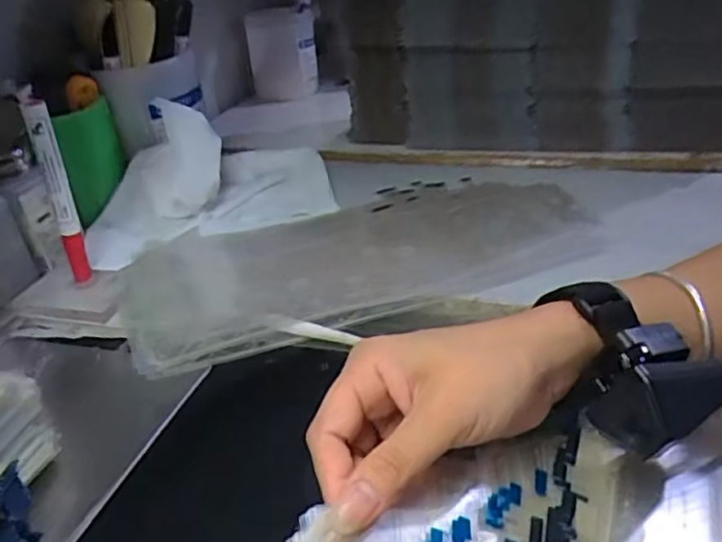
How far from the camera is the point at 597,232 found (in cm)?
51.9

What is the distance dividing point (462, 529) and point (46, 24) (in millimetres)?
538

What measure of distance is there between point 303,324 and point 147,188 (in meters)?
0.251

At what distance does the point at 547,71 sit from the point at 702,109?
5.86 inches

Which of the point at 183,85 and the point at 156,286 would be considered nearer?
the point at 156,286

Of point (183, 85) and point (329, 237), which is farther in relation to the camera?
point (183, 85)

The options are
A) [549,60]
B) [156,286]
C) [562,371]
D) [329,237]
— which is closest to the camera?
[562,371]

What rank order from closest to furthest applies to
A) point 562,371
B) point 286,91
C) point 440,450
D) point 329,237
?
point 440,450 → point 562,371 → point 329,237 → point 286,91

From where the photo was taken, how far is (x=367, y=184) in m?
0.630

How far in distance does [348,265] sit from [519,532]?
0.887 feet

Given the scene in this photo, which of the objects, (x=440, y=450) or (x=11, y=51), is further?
(x=11, y=51)

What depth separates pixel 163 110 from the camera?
1.903 feet

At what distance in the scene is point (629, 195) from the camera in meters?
0.561

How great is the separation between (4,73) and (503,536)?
20.89 inches

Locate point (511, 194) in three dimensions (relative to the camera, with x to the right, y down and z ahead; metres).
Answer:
(0.141, -0.071, 0.581)

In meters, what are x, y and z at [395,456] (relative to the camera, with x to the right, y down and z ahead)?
(0.013, 0.071, 0.239)

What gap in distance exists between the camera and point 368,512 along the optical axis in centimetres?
23.0

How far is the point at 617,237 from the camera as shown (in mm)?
510

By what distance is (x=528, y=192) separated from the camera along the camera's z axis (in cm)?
58.6

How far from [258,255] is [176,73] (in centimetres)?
23.2

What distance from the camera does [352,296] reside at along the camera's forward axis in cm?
45.5

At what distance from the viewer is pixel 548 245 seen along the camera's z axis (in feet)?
1.651

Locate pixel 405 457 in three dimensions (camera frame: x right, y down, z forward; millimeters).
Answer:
(17, 71, 238)
